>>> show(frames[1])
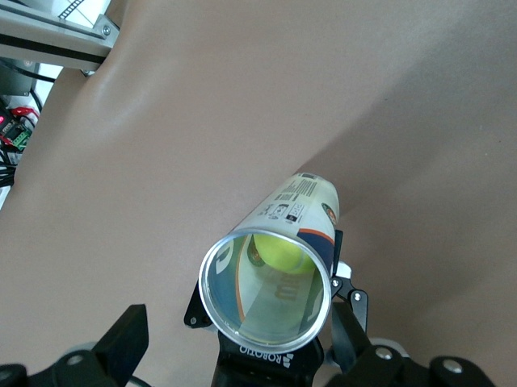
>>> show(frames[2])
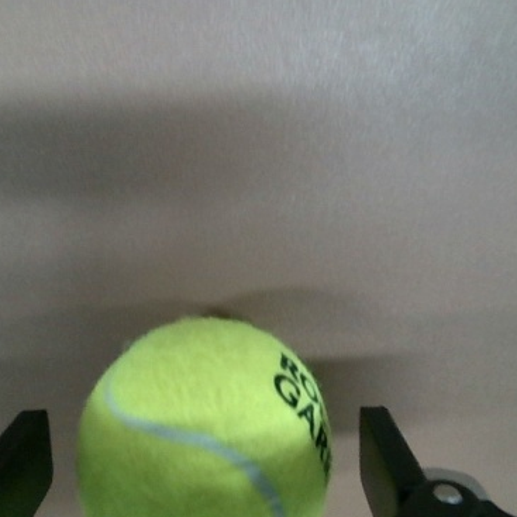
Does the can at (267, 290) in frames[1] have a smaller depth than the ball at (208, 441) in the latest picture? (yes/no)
No.
